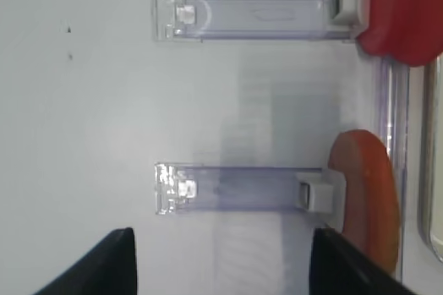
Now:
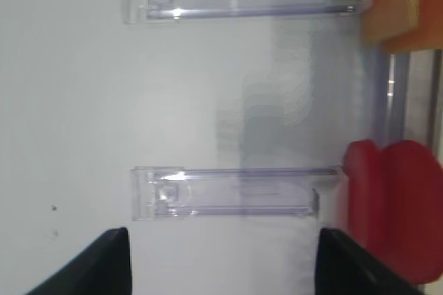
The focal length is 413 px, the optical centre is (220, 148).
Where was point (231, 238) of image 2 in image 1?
[246, 66]
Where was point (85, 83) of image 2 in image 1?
out of view
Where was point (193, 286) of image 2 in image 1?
[206, 116]
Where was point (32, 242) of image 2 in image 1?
[40, 66]
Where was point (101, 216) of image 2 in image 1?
[115, 40]
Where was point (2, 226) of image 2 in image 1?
[9, 49]
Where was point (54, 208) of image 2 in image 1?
[68, 29]
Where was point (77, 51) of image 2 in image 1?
out of view
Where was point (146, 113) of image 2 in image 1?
out of view
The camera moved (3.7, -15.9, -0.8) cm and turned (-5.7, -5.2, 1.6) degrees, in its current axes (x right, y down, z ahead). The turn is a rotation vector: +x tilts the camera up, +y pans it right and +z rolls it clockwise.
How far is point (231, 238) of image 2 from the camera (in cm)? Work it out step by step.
Same point in image 1: (246, 66)
Lens distortion: small
With the camera's turn undone = (246, 66) rotated by (5.7, 5.2, -1.6) degrees = (282, 20)
Shift in y = 20 - 238 = -218 px
Pixels from centre = 20 - 148 = -128 px
Depth = (focal length * move down - pixels from centre * move ahead) / shift = (413 * (-15.9) - (-128) * (-0.8)) / (-218) = (-6566.7 - 102.4) / (-218) = -6669.1 / (-218) = 30.6 cm
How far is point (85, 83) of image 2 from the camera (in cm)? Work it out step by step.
Same point in image 1: out of view, so can't triangulate
Depth by eye ~ 29.4 cm
